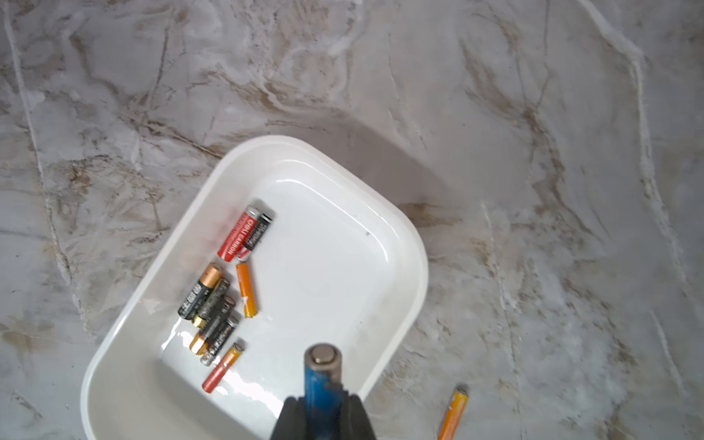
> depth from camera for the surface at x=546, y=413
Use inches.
About 10.9 in
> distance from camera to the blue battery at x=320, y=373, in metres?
About 0.077 m
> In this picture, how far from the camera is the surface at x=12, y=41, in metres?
About 0.276 m
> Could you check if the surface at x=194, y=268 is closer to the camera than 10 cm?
No
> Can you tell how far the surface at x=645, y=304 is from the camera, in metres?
About 0.285 m
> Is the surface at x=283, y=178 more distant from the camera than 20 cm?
Yes
